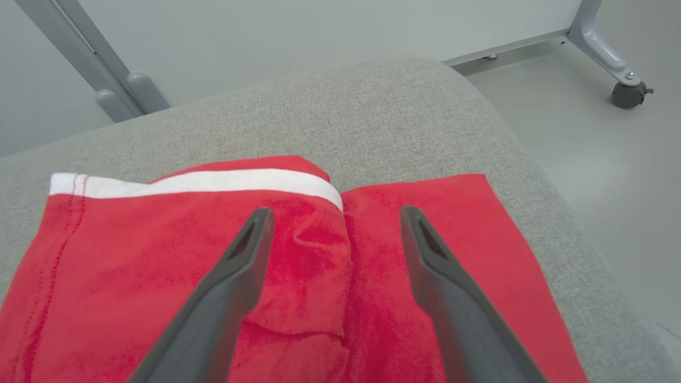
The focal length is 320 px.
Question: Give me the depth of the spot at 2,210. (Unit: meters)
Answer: 0.195 metres

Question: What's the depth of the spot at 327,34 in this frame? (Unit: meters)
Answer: 0.602 metres

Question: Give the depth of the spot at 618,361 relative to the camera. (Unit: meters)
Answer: 0.138 metres

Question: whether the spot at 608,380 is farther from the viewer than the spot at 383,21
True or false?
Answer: false

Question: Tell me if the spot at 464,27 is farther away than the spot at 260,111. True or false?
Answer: true

